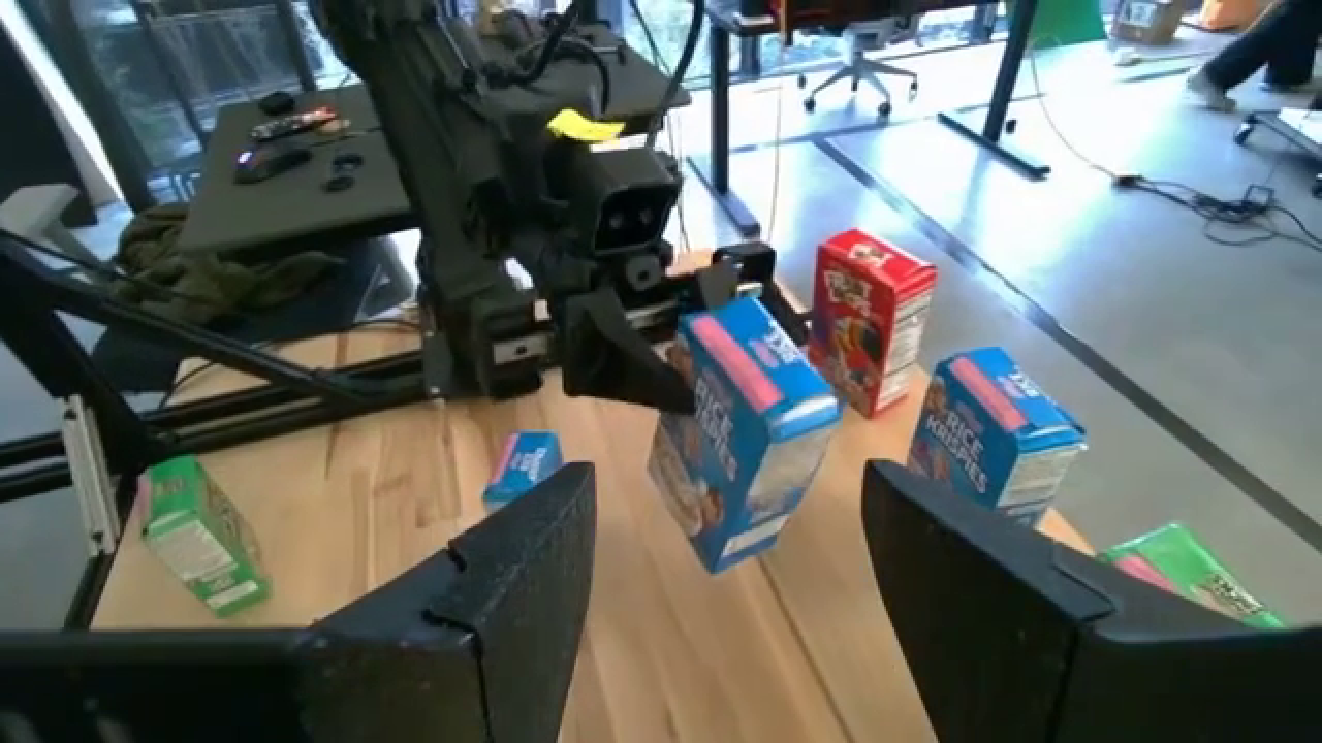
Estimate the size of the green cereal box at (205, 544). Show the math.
Real size ≈ 14.0 cm
Edges: (147, 470), (252, 604)
Size in the image = √((252 - 147)² + (604 - 470)²) = 170 px
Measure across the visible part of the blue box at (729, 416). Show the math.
Real size ≈ 9.7 cm
Edges: (677, 333), (790, 513)
Size in the image = √((790 - 677)² + (513 - 333)²) = 213 px
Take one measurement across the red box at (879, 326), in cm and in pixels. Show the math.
Real size ≈ 8.1 cm
Edges: (812, 310), (920, 337)
Size in the image = √((920 - 812)² + (337 - 310)²) = 111 px
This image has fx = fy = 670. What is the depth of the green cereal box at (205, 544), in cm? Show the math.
Depth = focal length × real size / size in the image = 670 × 14.0 / 170 = 55.2 cm
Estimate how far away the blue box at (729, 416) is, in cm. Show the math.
Depth = focal length × real size / size in the image = 670 × 9.7 / 213 = 30.5 cm
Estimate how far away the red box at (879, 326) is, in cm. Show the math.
Depth = focal length × real size / size in the image = 670 × 8.1 / 111 = 48.9 cm
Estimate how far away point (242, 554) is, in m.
0.555
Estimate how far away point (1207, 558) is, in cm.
27.3
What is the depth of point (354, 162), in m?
1.108
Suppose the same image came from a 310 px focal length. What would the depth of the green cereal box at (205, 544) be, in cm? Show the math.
Depth = focal length × real size / size in the image = 310 × 14.0 / 170 = 25.5 cm
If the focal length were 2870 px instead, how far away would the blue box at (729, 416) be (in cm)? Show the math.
Depth = focal length × real size / size in the image = 2870 × 9.7 / 213 = 130.7 cm
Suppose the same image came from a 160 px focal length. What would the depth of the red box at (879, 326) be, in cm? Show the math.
Depth = focal length × real size / size in the image = 160 × 8.1 / 111 = 11.7 cm
